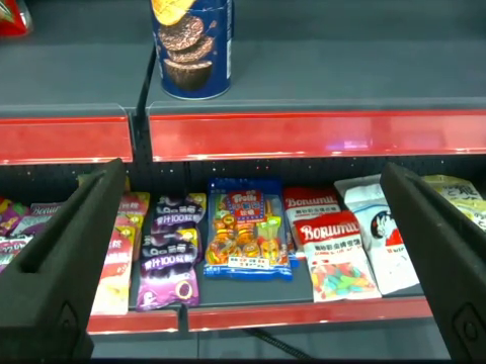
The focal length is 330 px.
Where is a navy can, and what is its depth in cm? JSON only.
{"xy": [191, 21], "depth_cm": 24.9}
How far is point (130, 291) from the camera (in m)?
0.594
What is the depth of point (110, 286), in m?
0.588
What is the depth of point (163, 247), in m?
0.647
